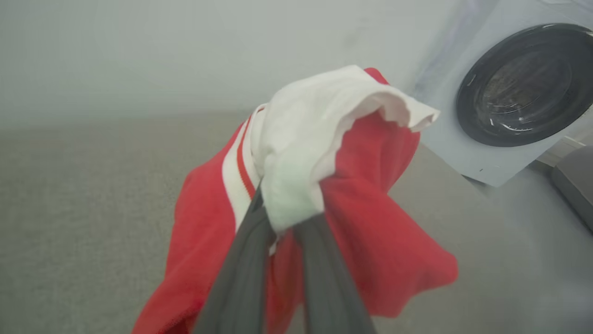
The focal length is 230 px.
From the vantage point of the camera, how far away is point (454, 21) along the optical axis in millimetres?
848

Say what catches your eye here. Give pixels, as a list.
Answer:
- garment (370,223)
- washing machine (519,87)

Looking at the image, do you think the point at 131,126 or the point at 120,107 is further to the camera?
the point at 120,107

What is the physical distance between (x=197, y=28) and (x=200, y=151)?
11.22 inches

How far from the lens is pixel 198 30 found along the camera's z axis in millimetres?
441

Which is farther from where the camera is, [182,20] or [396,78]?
[396,78]

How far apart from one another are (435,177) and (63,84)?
716mm

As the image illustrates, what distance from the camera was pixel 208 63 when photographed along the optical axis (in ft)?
1.61

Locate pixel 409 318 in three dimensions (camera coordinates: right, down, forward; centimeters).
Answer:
(12.0, 16.5, 22.7)

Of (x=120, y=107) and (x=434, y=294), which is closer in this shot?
(x=434, y=294)

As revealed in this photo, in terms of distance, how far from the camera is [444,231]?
33.8 centimetres

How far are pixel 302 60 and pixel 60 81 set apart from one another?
0.51 meters

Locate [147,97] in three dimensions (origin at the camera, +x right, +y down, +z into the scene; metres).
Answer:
(-0.310, -0.131, 0.472)

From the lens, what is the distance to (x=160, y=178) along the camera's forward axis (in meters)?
0.26

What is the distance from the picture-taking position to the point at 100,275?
0.17 m

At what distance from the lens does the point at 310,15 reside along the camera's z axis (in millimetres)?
541

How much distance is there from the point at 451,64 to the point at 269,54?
85.4cm

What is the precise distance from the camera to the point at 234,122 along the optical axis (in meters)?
0.39
